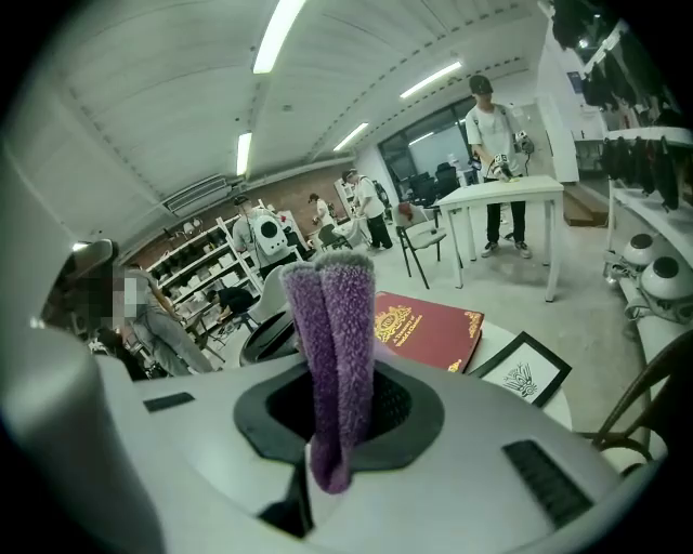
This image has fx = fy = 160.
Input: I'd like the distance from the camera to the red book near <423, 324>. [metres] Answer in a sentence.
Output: I'd estimate 0.29 m.
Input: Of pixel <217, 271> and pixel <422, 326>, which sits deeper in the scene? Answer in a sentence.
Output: The more distant is pixel <217, 271>.
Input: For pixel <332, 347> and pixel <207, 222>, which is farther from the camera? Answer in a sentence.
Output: It would be pixel <207, 222>.
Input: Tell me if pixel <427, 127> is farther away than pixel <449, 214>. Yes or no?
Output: yes
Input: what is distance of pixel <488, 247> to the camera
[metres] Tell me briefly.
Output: Estimated at 1.41 m.
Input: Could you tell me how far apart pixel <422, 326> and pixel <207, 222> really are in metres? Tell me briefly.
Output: Close to 4.67 m.
